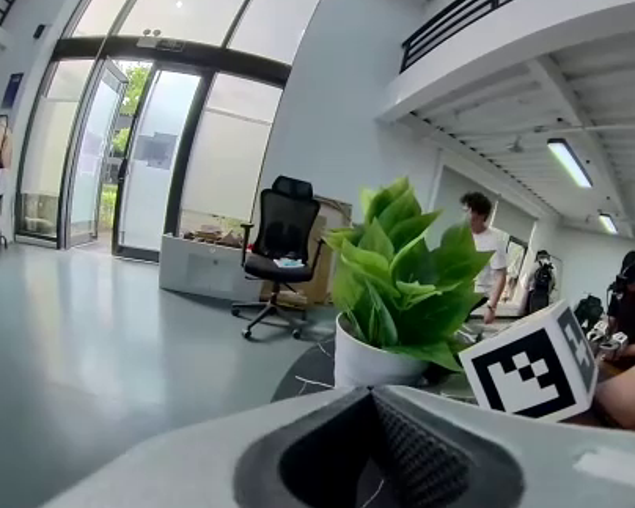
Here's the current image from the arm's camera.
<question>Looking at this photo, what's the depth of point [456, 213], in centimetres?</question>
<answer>345.7 centimetres</answer>
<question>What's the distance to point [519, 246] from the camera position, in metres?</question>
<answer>4.182 metres</answer>
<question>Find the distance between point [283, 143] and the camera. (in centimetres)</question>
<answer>265.7 centimetres</answer>
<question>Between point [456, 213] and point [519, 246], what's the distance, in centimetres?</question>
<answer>244.2 centimetres</answer>
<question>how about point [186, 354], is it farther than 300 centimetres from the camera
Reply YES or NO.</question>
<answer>NO</answer>
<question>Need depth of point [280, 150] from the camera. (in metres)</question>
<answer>2.664 metres</answer>
